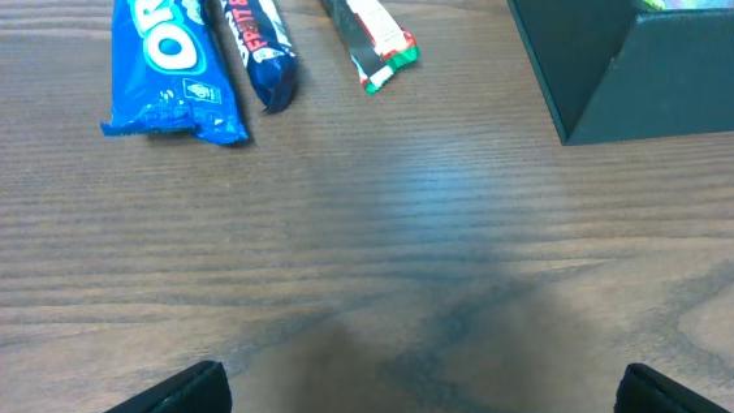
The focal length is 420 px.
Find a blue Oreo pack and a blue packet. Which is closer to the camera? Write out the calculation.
Blue Oreo pack: pixel (172, 86), depth ≈ 19.5 cm
Blue packet: pixel (253, 18), depth ≈ 22.1 cm
Depths: 19.5 < 22.1
Closer: blue Oreo pack
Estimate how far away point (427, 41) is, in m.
0.263
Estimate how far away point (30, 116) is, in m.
0.221
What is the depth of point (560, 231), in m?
0.205
